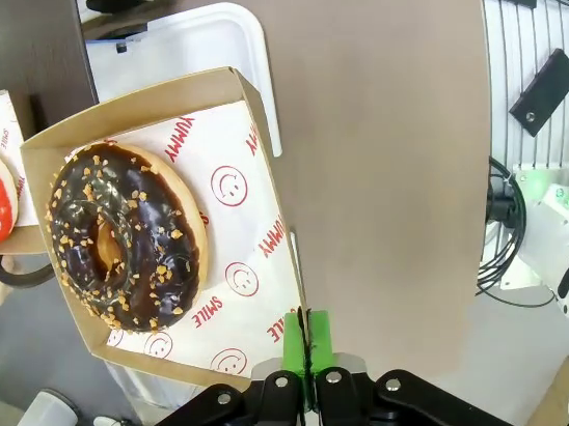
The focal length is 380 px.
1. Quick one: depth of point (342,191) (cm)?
45.5
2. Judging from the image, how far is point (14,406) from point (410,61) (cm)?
434.7
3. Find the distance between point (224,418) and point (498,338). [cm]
180.2
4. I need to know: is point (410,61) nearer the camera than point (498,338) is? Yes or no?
Yes.
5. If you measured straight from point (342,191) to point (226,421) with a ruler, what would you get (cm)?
38.4
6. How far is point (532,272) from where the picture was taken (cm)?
60.0
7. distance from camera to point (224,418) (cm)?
8.9
